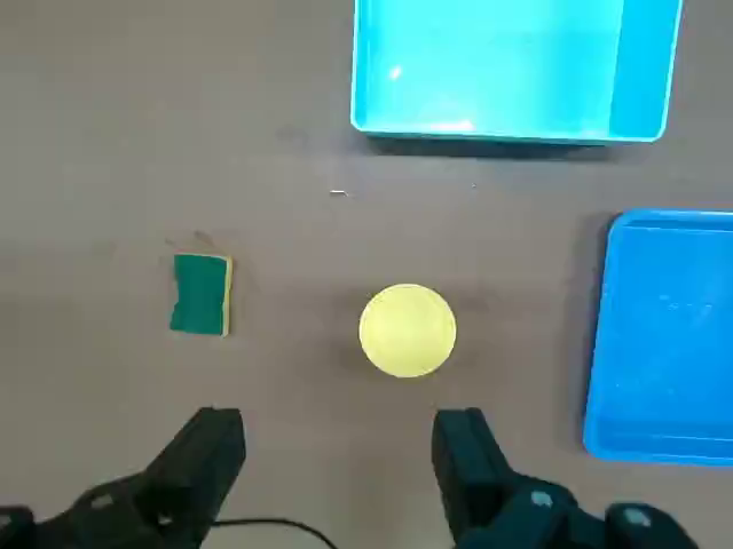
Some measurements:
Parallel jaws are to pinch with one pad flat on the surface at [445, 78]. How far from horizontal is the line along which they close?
90°

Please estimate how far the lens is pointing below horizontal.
81°

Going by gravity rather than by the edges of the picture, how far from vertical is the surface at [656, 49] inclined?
6°

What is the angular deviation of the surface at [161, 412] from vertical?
90°

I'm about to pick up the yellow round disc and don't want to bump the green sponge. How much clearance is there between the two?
17.6 centimetres

